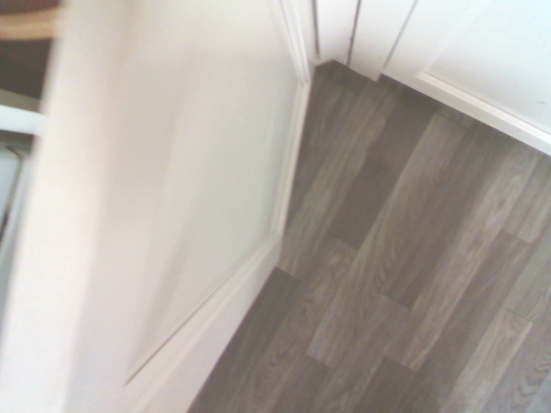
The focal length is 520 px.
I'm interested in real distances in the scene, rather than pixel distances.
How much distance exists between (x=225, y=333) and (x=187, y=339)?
0.127 meters

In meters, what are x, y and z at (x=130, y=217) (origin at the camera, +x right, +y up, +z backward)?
(-0.043, -0.004, -0.154)

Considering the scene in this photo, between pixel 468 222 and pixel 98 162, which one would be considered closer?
pixel 98 162

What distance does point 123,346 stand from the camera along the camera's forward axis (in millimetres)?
173

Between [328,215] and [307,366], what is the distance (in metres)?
0.272

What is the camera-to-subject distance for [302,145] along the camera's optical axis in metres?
0.906

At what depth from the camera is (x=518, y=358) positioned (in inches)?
35.32

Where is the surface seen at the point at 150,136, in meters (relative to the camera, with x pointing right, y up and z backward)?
(-0.038, 0.020, -0.157)

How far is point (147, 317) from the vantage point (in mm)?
218

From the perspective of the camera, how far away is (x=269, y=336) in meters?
0.937

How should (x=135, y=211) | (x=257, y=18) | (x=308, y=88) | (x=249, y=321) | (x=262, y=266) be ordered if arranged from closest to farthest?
1. (x=135, y=211)
2. (x=257, y=18)
3. (x=262, y=266)
4. (x=308, y=88)
5. (x=249, y=321)

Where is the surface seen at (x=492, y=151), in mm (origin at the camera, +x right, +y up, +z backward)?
(359, 85, -874)

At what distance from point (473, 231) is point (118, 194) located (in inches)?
32.88

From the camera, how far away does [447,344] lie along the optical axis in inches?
35.66

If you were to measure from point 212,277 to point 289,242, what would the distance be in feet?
1.872

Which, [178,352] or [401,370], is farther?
[401,370]

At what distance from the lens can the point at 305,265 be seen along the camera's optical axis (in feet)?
3.019

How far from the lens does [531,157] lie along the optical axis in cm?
86.9

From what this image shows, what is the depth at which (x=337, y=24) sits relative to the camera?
664 mm

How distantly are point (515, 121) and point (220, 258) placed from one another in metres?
0.551

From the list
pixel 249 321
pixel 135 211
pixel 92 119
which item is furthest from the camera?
pixel 249 321

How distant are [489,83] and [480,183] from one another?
0.862ft

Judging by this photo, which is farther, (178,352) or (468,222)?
(468,222)
